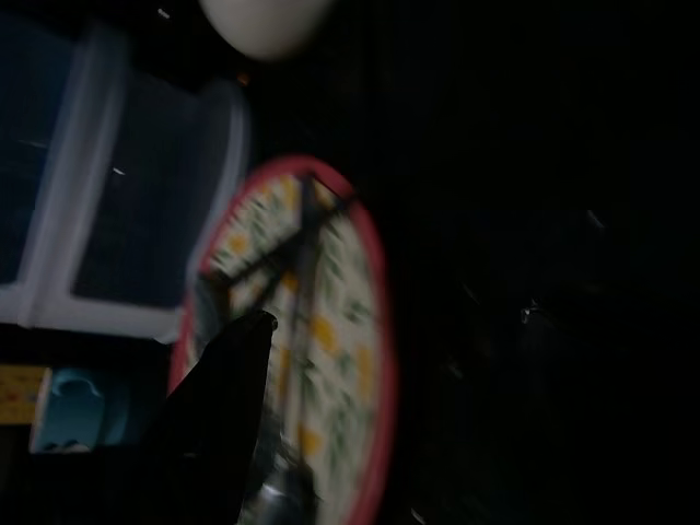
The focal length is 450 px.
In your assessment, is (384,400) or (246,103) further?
(246,103)

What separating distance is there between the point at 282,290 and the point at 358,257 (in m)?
0.063

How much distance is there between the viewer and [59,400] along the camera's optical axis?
1.369 feet

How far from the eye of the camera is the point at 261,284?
0.241 m

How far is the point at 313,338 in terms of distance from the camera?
0.636ft

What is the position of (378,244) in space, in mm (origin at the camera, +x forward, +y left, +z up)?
(160, -8, 6)

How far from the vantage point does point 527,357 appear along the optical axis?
0.121m

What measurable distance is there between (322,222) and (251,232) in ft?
0.251

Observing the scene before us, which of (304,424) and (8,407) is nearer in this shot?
(304,424)

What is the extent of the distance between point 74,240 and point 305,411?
0.176 meters

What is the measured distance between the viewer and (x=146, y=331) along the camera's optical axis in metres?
0.324

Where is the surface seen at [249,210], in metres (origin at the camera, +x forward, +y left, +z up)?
(0.261, 0.063, 0.031)

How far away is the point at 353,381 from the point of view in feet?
0.552

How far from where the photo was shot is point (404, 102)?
188 millimetres

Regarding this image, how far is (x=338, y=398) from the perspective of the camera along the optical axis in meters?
0.174

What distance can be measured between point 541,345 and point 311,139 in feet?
0.585

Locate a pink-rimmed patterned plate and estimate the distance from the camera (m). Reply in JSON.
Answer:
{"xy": [340, 286], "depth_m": 0.184}

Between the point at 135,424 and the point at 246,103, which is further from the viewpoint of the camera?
the point at 135,424
